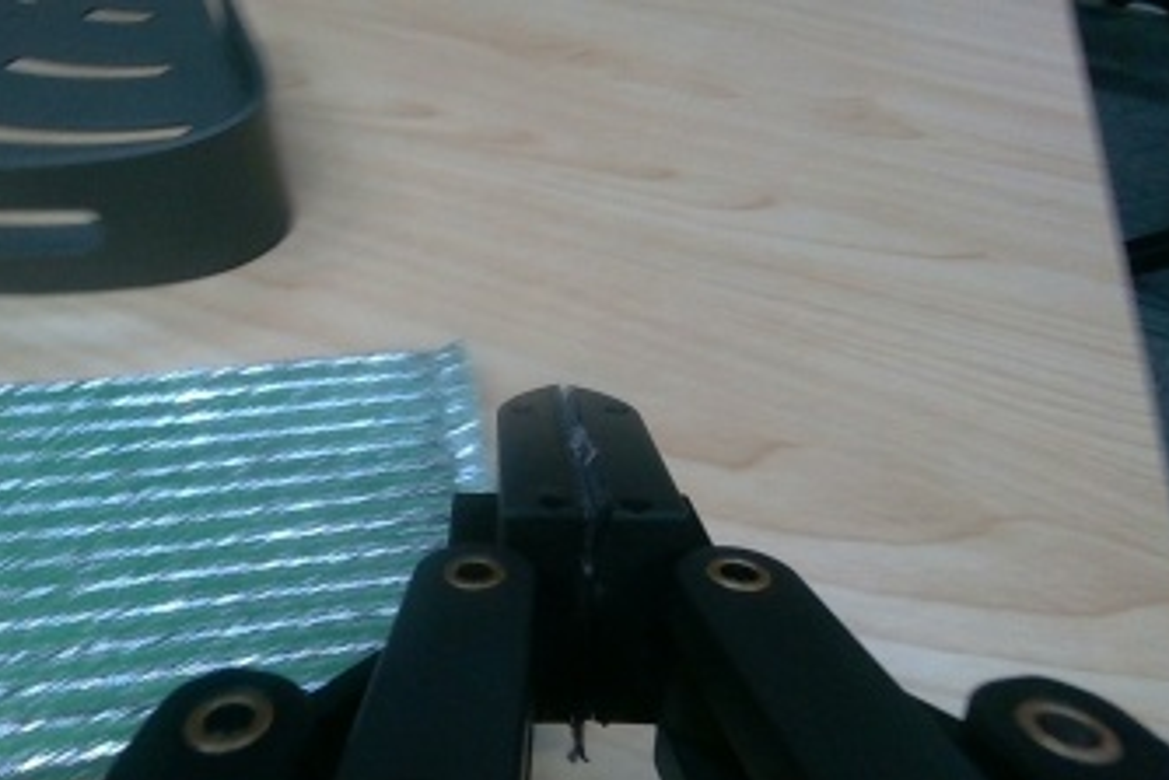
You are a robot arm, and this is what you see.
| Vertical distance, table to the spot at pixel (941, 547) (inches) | 0.0 |
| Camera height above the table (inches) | 5.8 |
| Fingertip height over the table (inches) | 2.2 |
